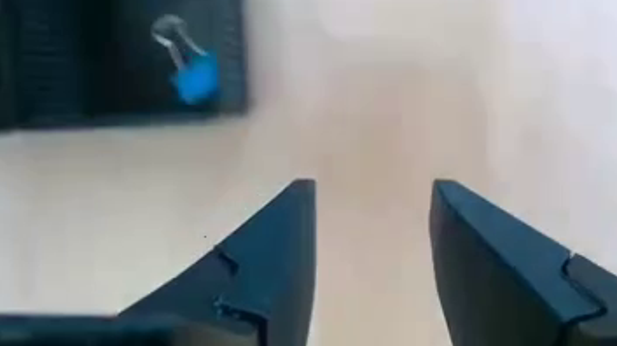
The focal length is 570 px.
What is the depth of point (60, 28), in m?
0.17
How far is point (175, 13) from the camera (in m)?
0.17
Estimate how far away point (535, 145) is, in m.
0.17
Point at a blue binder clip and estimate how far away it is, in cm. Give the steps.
Pixel: (196, 81)
Endpoints: (171, 14), (205, 100)
Size in the image = sqrt((205 - 171)**2 + (100 - 14)**2) = 92 px
Physical size ~ 2.8 cm
Distance from the camera = focal length * physical size / size in the image = 570 * 2.8 / 92 = 17.3 cm
